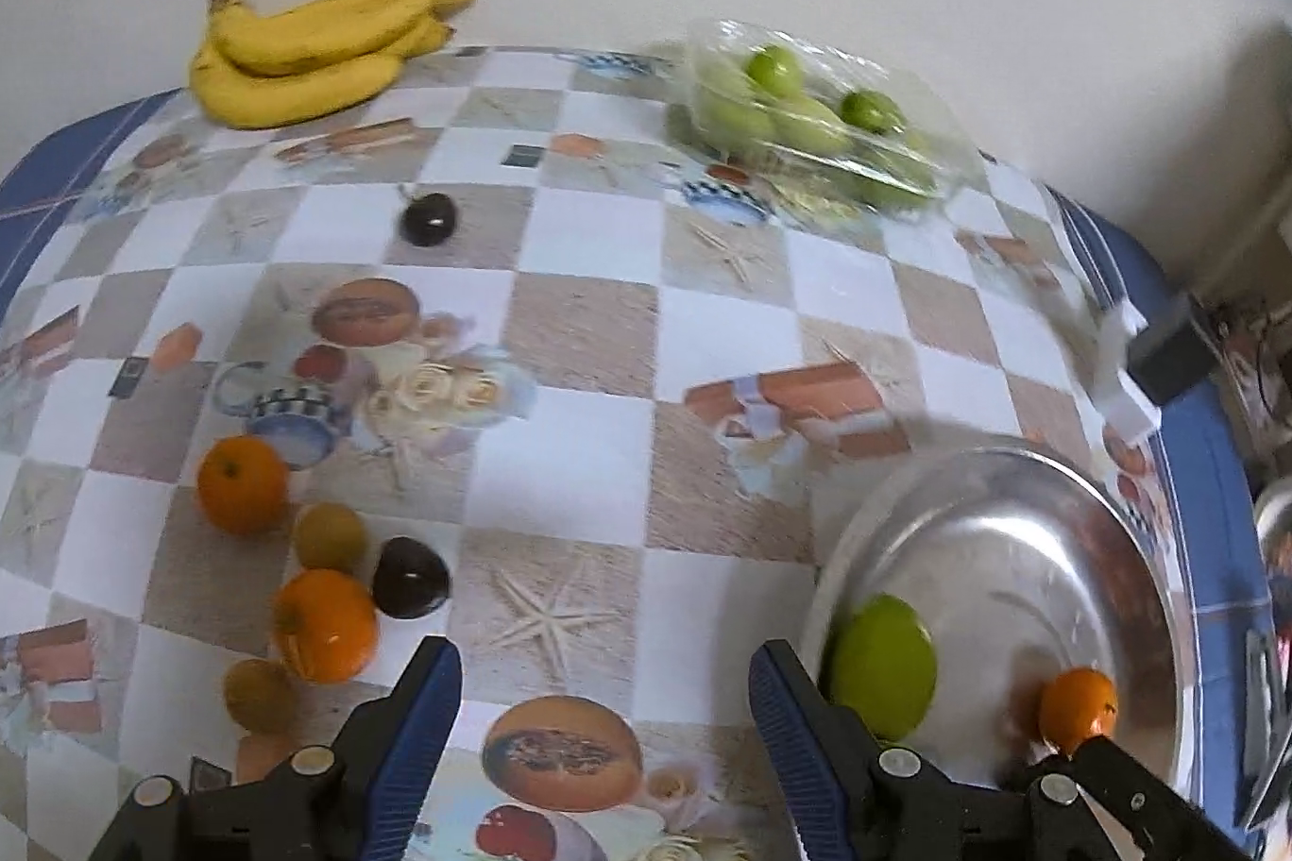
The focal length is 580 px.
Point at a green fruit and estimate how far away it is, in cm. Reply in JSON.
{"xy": [880, 657], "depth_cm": 16.8}
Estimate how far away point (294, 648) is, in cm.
15.5
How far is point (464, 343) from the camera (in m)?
0.235
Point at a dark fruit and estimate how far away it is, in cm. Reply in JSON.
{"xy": [413, 581], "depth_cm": 17.8}
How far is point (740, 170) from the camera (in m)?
0.297
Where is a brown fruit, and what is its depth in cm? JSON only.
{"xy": [261, 700], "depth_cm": 15.8}
